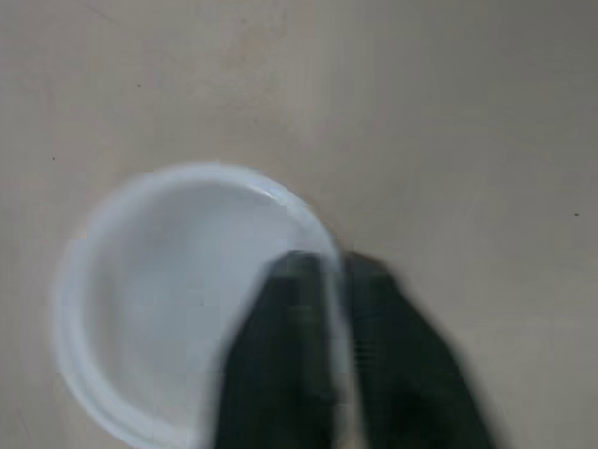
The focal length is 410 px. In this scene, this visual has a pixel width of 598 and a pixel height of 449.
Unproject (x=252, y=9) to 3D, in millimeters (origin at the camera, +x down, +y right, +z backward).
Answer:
(-61, -13, -115)

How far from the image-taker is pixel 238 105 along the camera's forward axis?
0.116m

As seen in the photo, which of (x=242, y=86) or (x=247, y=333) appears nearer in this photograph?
(x=247, y=333)

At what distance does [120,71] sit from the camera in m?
0.117

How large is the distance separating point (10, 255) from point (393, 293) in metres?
0.109

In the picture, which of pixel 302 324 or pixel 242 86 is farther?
pixel 242 86

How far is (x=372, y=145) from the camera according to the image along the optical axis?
0.114 metres

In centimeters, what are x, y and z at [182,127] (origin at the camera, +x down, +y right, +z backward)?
(-2.8, -3.4, -11.6)

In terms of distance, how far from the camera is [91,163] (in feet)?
0.382

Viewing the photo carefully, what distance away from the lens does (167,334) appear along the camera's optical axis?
0.104m

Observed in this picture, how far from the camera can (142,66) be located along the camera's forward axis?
0.117 meters

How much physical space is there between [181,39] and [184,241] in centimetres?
6.0

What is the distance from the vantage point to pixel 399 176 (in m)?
0.114

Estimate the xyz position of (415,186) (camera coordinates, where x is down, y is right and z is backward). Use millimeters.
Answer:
(-11, 32, -114)

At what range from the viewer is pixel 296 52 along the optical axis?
0.115 meters

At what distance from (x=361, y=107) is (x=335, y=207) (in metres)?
0.029

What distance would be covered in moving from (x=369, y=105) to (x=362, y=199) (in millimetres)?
26

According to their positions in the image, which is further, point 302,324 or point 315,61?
point 315,61

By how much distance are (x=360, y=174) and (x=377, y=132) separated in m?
0.013

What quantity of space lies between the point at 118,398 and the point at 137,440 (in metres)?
0.011

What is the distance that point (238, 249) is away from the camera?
103 mm
